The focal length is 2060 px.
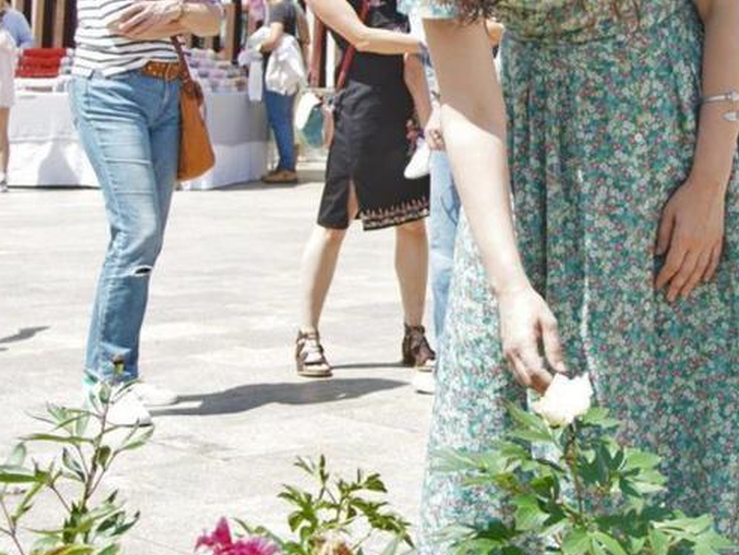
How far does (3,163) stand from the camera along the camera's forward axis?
56.9ft

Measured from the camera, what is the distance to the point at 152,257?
6.64m

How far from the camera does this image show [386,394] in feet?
23.7

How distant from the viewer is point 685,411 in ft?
10.7

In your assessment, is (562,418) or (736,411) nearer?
(562,418)

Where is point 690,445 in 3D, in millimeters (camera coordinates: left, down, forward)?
(-509, 268, 3268)

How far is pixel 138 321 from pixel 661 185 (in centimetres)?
369

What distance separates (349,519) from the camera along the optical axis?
3087 millimetres

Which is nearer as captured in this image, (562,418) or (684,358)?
(562,418)

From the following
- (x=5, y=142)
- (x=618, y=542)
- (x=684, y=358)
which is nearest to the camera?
(x=618, y=542)

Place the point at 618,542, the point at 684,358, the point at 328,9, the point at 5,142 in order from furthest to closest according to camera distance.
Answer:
1. the point at 5,142
2. the point at 328,9
3. the point at 684,358
4. the point at 618,542

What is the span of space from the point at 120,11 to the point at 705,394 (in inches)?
149

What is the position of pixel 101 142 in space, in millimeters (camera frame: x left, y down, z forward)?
(857, -435, 6675)

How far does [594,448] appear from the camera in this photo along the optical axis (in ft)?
8.69

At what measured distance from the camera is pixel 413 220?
24.8 ft

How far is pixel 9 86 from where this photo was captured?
17195mm

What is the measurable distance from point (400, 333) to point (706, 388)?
5.55m

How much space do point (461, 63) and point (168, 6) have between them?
3655 mm

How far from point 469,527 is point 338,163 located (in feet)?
15.7

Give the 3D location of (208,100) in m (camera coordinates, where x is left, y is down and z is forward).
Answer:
(1.32, -1.46, 17.03)

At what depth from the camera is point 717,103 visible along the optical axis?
126 inches

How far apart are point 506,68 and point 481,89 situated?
0.46ft

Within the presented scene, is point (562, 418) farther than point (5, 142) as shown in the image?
No
